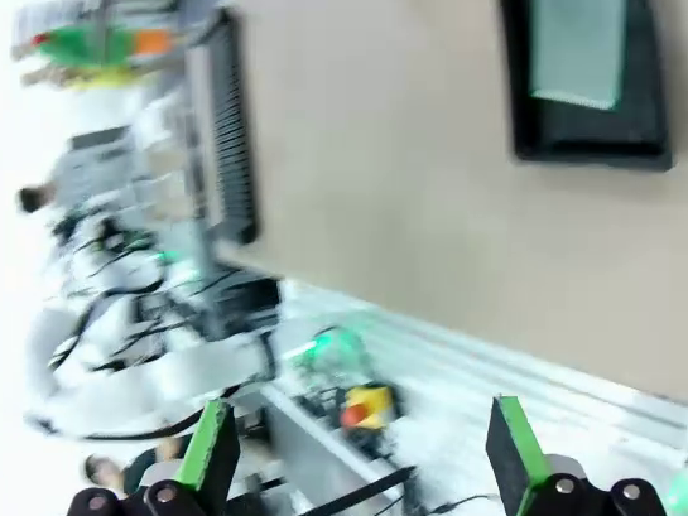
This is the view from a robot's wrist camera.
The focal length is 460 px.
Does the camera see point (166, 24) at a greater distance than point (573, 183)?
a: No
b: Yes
b
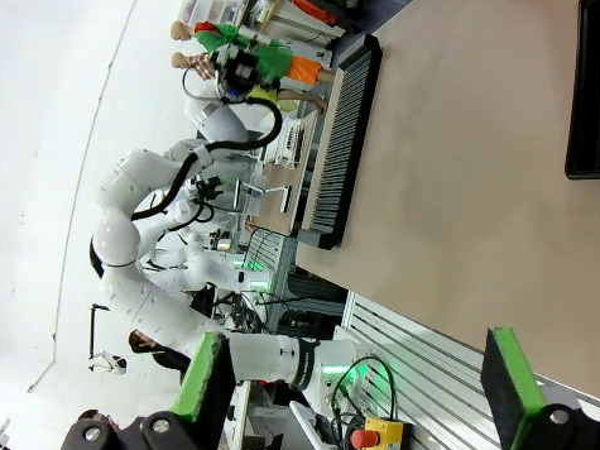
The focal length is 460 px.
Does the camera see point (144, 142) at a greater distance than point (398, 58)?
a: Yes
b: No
a
